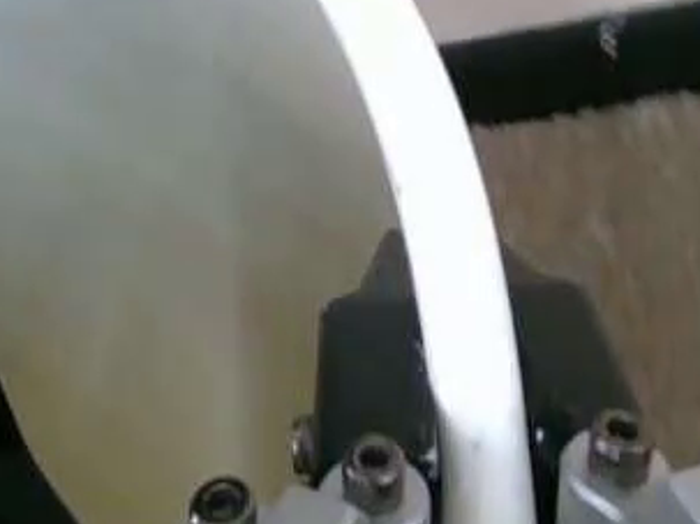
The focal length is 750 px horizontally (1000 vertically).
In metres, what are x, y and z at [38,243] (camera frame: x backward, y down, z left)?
(-0.212, -0.004, 0.088)

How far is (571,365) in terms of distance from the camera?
0.100 m

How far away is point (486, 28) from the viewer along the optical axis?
35.2cm

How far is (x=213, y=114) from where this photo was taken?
176mm

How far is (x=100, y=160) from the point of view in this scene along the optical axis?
19.9cm

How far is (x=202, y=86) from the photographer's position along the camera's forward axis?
17.3 centimetres

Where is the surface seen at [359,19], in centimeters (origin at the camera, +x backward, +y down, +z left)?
(-12.0, -2.9, -0.1)

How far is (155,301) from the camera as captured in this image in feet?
0.701

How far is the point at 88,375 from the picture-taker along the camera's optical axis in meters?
0.224

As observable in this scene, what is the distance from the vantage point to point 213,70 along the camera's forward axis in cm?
16.8

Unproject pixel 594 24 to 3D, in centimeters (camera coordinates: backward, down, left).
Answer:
(-33.3, -7.9, -10.9)

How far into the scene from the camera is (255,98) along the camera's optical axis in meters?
0.165
